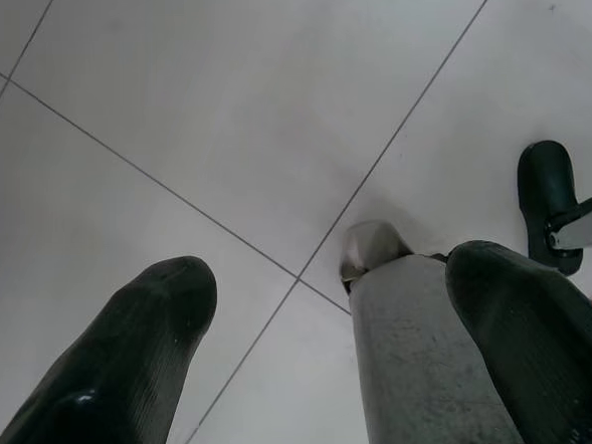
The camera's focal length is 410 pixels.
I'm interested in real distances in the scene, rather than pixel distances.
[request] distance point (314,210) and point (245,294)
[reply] approximately 0.165 m
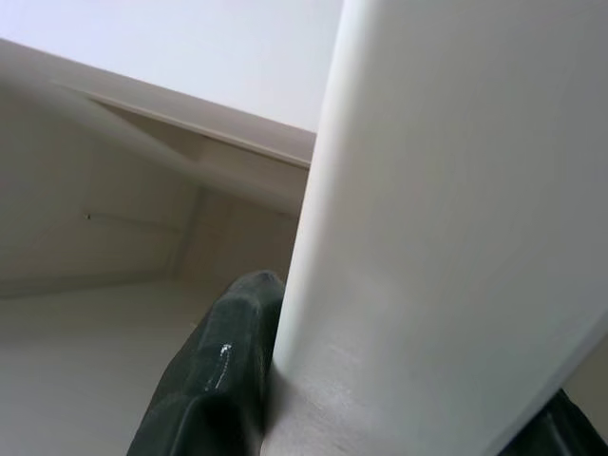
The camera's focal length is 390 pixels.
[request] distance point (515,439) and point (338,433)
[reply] approximately 0.028 m
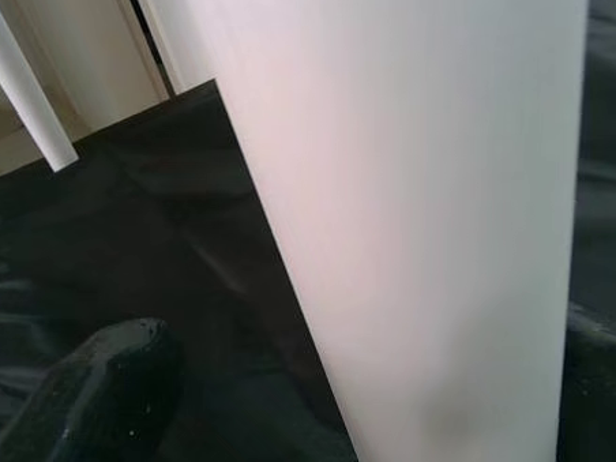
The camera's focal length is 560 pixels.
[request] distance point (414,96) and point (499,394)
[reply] approximately 0.037 m
